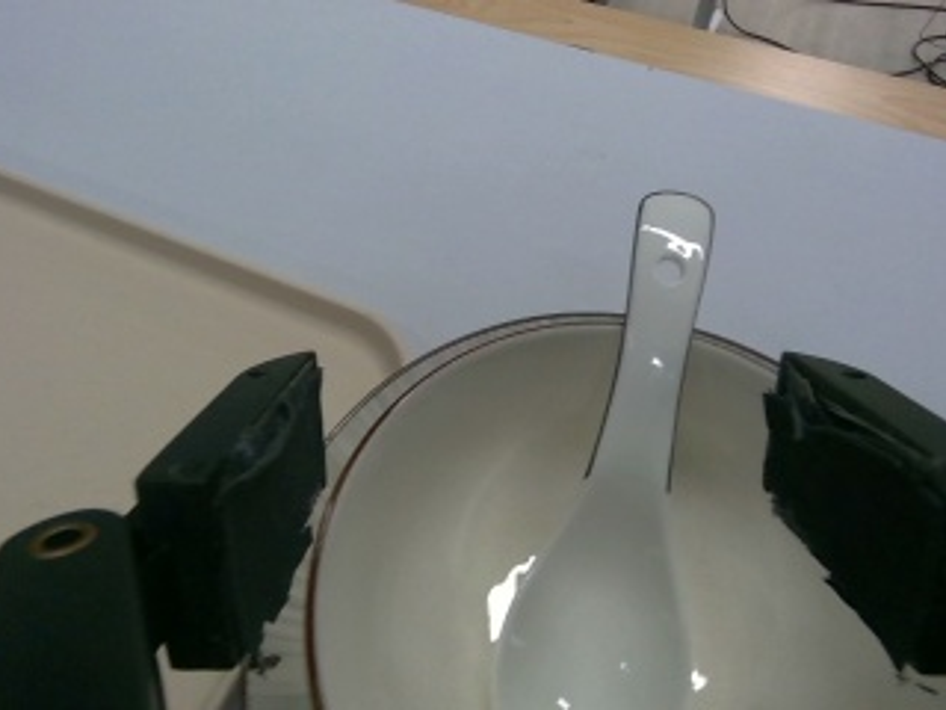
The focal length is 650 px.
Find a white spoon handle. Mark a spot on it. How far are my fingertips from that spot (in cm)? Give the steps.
Where the fingertips would meet: pixel (540, 392), depth ≈ 11.2 cm
White spoon handle: pixel (645, 421), depth ≈ 15.2 cm
Forward = object depth - fingertip depth = 15.2 - 11.2 = 4.0 cm
Right of the fingertips ≈ 2.8 cm
Down from the fingertips ≈ 0.9 cm
Total distance = √(forward² + right² + down²) = √(4.0² + 2.8² + 0.9²) = 5.0 cm
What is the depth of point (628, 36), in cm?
40.7
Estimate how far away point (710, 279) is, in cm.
25.9
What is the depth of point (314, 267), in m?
0.257
